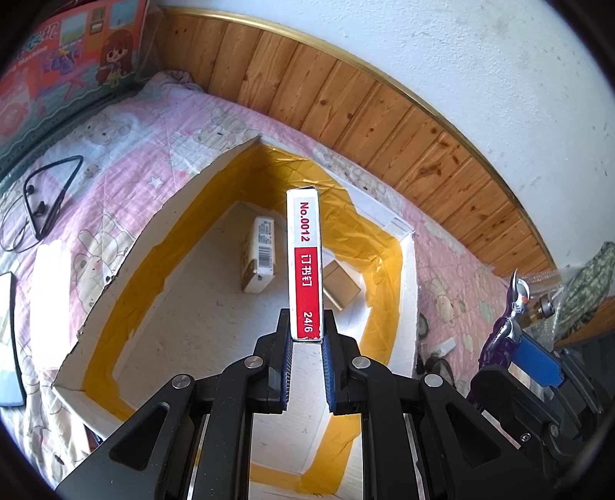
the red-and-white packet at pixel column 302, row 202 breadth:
14 millimeters
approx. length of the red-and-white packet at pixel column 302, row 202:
67 millimeters
